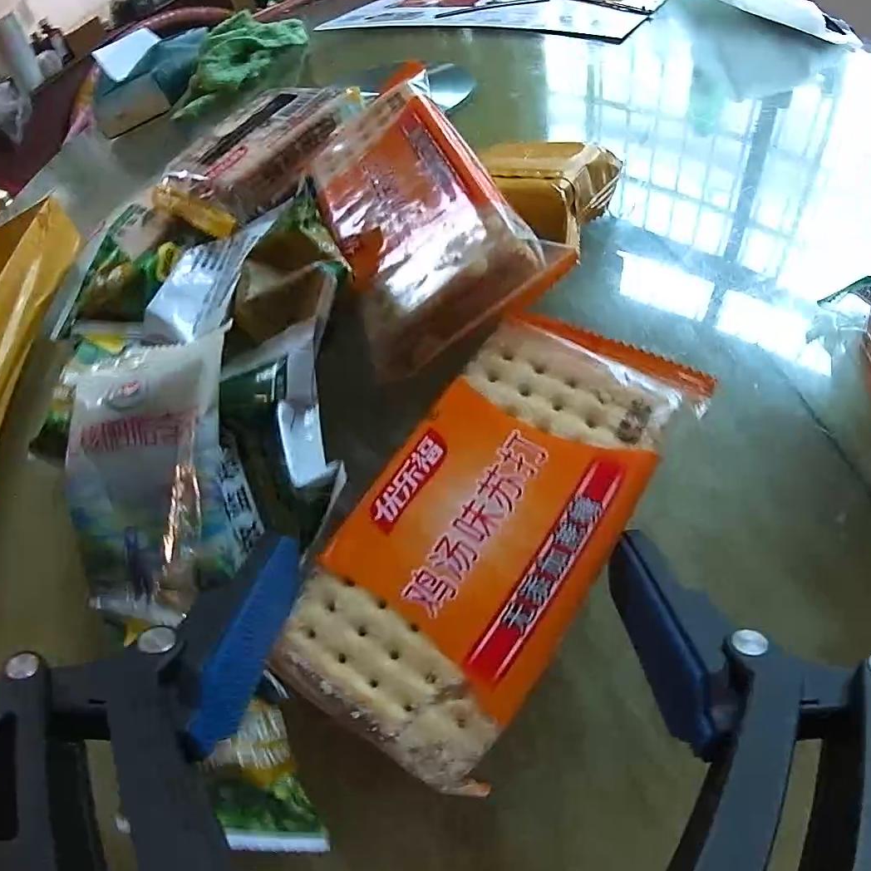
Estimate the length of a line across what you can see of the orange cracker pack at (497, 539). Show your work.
Actual span: about 5.2 cm
Edges: (380, 473), (586, 590)
Span in the image = sqrt((586 - 380)^2 + (590 - 473)^2) = 237 px
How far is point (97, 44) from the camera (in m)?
0.863
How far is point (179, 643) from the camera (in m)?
0.068
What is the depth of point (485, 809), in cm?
11.2
